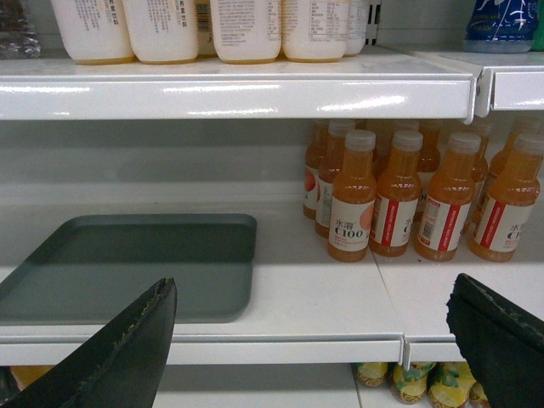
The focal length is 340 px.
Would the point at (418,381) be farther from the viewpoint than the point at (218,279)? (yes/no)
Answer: Yes.
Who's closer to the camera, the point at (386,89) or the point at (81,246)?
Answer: The point at (386,89).
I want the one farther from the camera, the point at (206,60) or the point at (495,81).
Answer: The point at (206,60).
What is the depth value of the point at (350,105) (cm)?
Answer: 25.5 cm.
